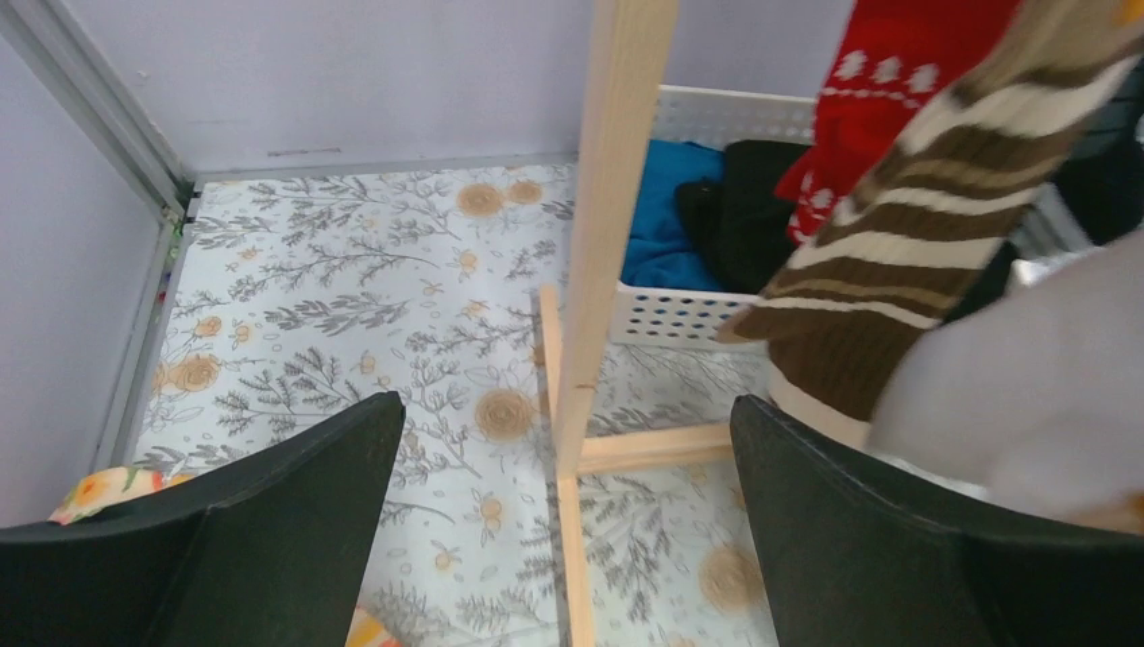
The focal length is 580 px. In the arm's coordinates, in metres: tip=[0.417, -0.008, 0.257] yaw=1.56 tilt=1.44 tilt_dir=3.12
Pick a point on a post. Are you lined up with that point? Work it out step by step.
Post: at (613, 202)
Going straight down, the gripper lands at: (548, 574)
Error right in the picture ≈ 0.011 m
Error up in the picture ≈ 0.046 m
Picture right, in the arm's axes = (cos(yaw), sin(yaw)) = (cos(1.56), sin(1.56)) = (0.011, 1.000)
Picture up, in the arm's axes = (-sin(yaw), cos(yaw)) = (-1.000, 0.011)
Move = error right * picture right + error up * picture up = 0.011 * (0.011, 1.000) + 0.046 * (-1.000, 0.011) = (-0.046, 0.012) m
Target = tip + move = (0.417, -0.008) + (-0.046, 0.012) = (0.371, 0.004) m
Length of the move = sqrt((-0.046)^2 + 0.012^2) = 0.048 m
Lined up (within 0.02 m)? 0.048 >= 0.02, so no
